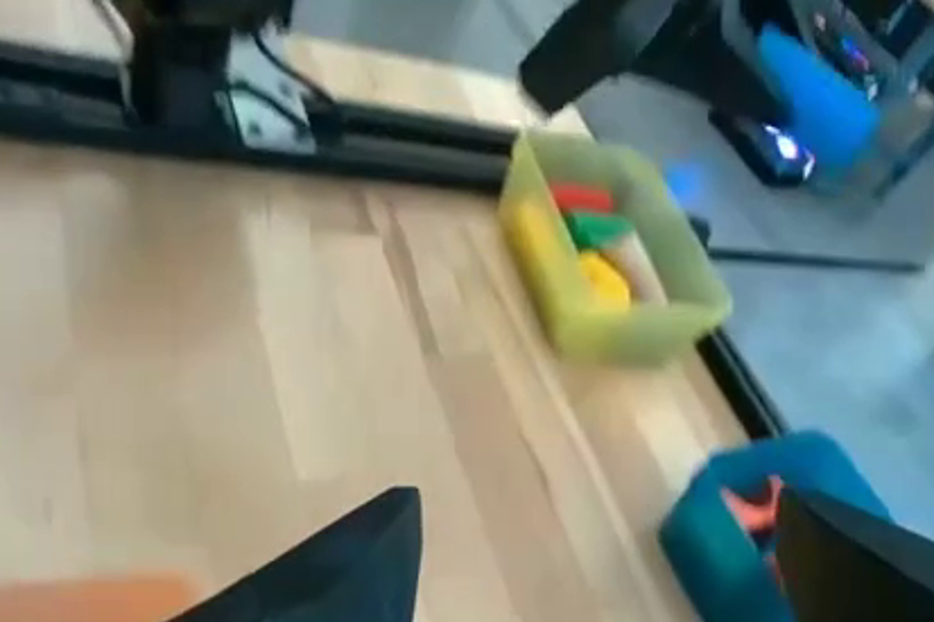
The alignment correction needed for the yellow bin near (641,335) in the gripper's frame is 7.2 cm to the right and 8.2 cm down.
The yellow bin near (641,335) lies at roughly 51.5 cm from the camera.
